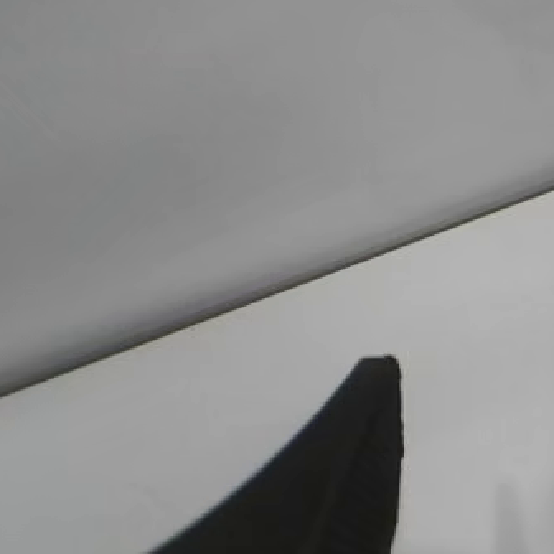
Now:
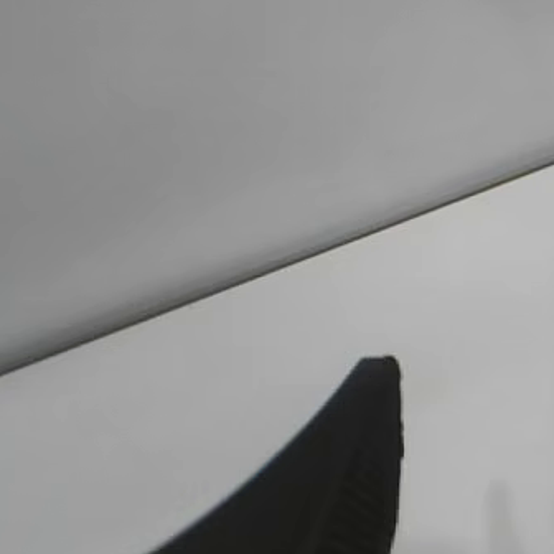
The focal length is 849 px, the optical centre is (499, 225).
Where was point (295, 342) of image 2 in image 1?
[292, 367]
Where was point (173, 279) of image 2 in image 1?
[169, 302]
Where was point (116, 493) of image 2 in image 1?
[106, 523]
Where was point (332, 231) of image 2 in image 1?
[331, 254]
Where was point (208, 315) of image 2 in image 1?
[204, 339]
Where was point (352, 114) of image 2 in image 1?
[352, 135]
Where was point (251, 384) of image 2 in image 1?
[246, 411]
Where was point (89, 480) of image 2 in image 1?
[79, 509]
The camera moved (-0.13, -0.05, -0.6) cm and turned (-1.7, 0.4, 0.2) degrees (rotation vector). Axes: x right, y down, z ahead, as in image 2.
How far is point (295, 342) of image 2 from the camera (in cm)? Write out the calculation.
In image 1: (292, 367)
Lens distortion: small
Corrected for the turn = (292, 367) rotated by (1.7, -0.4, -0.2) degrees = (287, 342)
Parallax in x = 287 - 295 = -8 px, too small to triangulate
Depth ~ 31.0 cm
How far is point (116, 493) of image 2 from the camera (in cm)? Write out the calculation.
In image 1: (106, 523)
Lens distortion: small
Corrected for the turn = (106, 523) rotated by (1.7, -0.4, -0.2) degrees = (104, 497)
Parallax in x = 104 - 116 = -12 px
Pixels from centre = 104 - 499 = -395 px
Depth = (focal length * move right - pixels from centre * move ahead) / parallax = (849 * (-0.13) - (-395) * (-0.6)) / (-12) = (-110.37 - 237) / (-12) = -347.37 / (-12) = 28.9 cm
